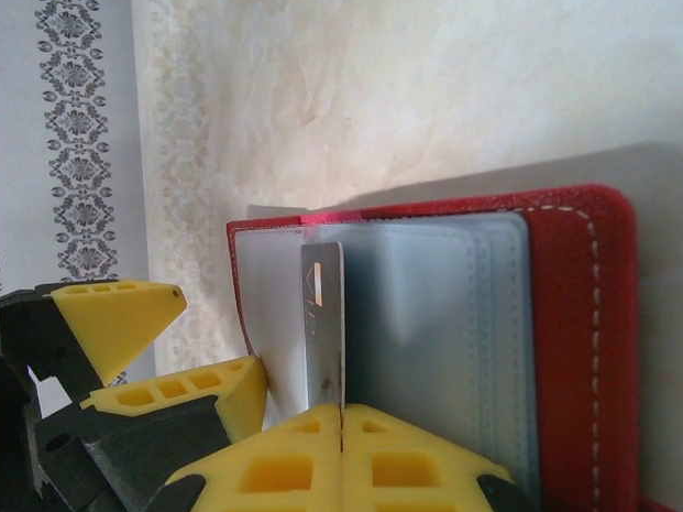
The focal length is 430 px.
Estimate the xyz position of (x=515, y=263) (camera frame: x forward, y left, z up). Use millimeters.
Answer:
(66, -26, -1)

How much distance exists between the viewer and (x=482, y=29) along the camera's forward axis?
7.5 centimetres

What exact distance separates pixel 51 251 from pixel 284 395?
548 millimetres

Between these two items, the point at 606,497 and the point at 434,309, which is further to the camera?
the point at 434,309

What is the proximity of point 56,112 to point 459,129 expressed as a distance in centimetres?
63.0

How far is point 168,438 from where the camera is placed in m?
0.126

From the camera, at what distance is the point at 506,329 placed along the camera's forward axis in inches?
2.69

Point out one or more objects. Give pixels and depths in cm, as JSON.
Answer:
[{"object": "open card holder", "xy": [572, 326], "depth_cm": 6.0}, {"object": "credit card", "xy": [325, 326], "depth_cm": 11.2}, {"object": "grey pocket", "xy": [429, 326], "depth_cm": 8.4}]

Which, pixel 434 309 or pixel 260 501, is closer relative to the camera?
pixel 260 501

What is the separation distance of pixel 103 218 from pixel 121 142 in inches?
4.18

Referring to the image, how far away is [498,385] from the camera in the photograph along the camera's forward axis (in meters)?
0.071

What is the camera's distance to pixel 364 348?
0.105 m

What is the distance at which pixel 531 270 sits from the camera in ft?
0.212

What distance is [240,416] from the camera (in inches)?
5.72

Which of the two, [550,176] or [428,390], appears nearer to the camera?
[550,176]

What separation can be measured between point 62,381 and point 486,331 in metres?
0.226

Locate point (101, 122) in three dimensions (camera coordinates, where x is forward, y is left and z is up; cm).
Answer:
(57.5, 32.0, 17.7)

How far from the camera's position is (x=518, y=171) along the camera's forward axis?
7.0 centimetres
